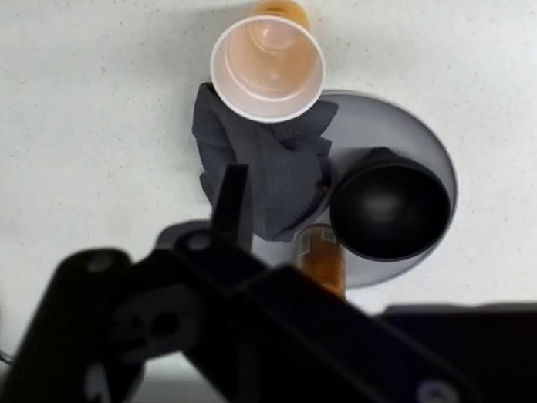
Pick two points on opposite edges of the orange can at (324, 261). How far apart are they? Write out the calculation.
True size ≈ 5.0 cm
Opposite edges: (298, 261), (344, 261)
Size in pixels = 344 − 298 = 46 px
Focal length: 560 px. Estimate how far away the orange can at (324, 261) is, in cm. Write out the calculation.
Depth = focal length × true size / size in pixels = 560 × 5.0 / 46 = 60.9 cm
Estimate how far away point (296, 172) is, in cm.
54.4
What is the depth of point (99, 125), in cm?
61.5
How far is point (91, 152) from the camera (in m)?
0.632
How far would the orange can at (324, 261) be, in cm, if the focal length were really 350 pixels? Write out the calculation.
Depth = focal length × true size / size in pixels = 350 × 5.0 / 46 = 38.0 cm
